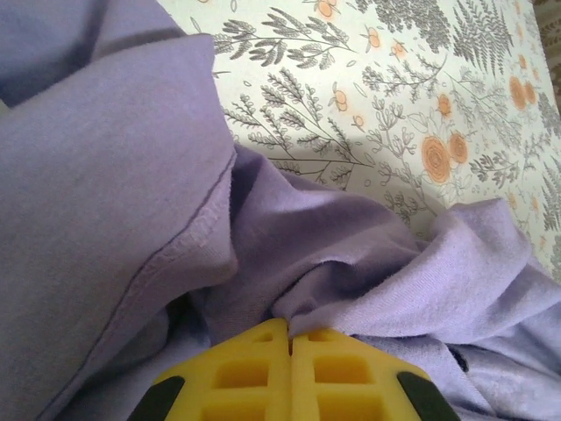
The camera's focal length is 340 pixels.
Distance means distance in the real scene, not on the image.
The estimated distance from the spot at (360, 90) to the spot at (507, 288) is 15.6 cm.
The estimated distance from the spot at (365, 363) to the spot at (484, 57) is 39.7 cm.
The estimated distance from the spot at (39, 259) to the spot at (196, 60) is 7.9 cm.
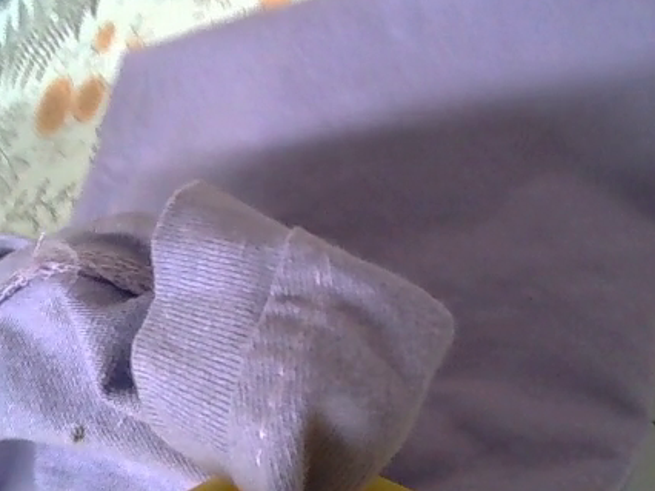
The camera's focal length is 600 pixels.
The estimated distance from the spot at (366, 190) to the spot at (292, 303) is 12.8 cm.
The estimated distance from the spot at (249, 487) to the spot at (283, 253) is 2.7 cm.
The estimated distance from the spot at (594, 10) to the spot at (192, 374) is 15.3 cm.
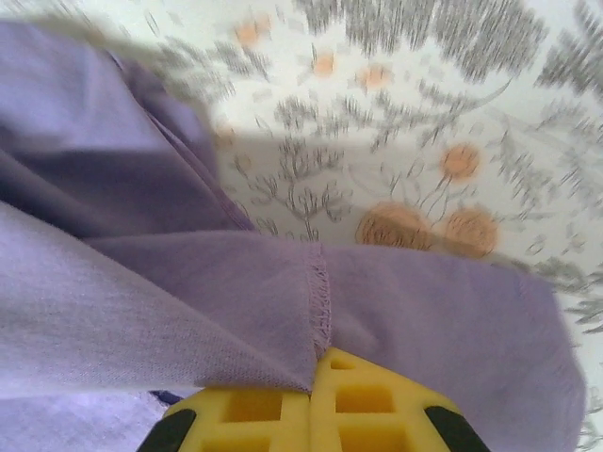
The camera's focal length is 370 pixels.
The estimated distance from the spot at (155, 316) to the spot at (102, 88) is 14.6 cm.
The estimated distance from the spot at (490, 40) to the spot at (203, 240) is 19.2 cm.
The estimated distance from the spot at (183, 57) to the spot at (492, 123) is 17.7 cm.
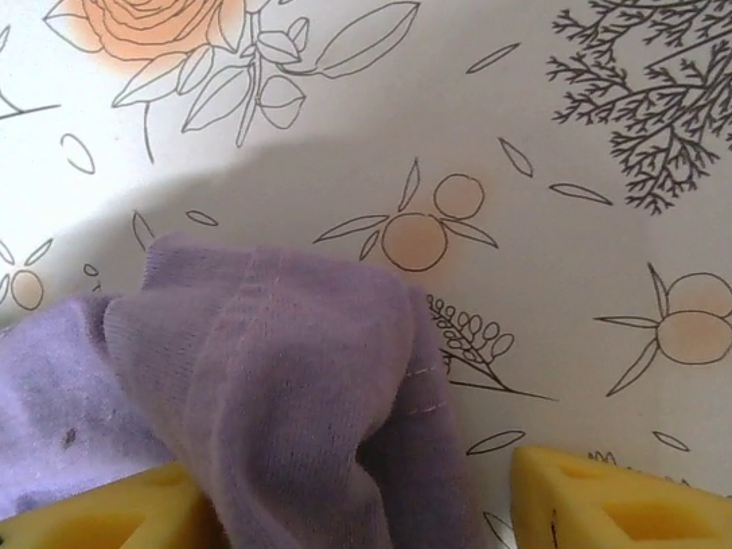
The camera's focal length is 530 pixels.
The estimated distance from the spot at (54, 393) to the spot at (583, 324) is 9.7 cm.
The estimated distance from the spot at (705, 145) to the spot at (366, 299) is 5.8 cm.
The estimated distance from the spot at (206, 170) to the spot at (511, 215) is 5.9 cm.
